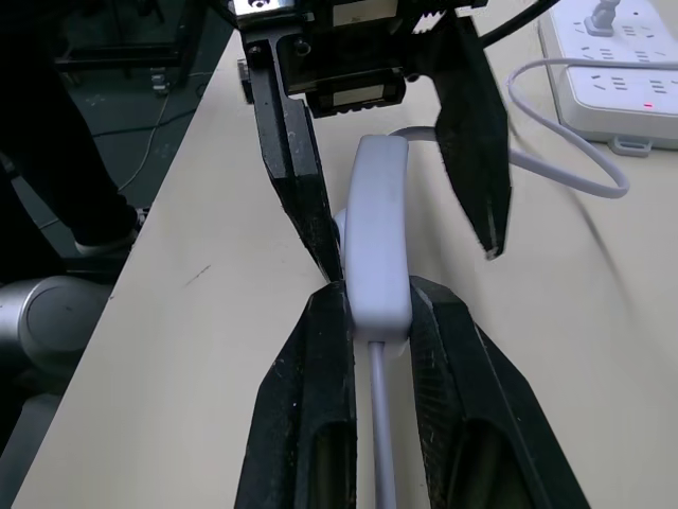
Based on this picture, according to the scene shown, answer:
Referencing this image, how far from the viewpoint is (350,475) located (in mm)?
62

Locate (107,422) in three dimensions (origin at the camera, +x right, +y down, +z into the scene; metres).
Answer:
(-0.097, 0.072, 0.178)

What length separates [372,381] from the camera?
0.277ft

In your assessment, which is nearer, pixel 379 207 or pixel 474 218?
pixel 379 207

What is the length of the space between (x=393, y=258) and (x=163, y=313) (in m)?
0.16

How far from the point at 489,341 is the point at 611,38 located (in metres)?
0.37

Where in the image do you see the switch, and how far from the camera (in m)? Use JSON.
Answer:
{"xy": [378, 227], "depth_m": 0.091}

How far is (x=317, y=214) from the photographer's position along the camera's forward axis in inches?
4.59

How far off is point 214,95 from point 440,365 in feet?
1.04

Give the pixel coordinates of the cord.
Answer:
[382, 425]

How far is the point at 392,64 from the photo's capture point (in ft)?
0.48

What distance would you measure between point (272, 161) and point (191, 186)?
167 mm

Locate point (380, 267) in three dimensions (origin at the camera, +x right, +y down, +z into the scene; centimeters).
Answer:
(0.9, 0.3, 8.6)

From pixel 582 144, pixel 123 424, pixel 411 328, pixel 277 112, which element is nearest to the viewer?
pixel 411 328

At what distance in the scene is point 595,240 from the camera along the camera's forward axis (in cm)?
23.6

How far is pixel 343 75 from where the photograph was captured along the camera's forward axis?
5.82 inches

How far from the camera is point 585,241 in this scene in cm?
23.5

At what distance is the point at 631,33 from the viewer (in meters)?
0.33

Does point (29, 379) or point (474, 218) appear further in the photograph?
point (29, 379)
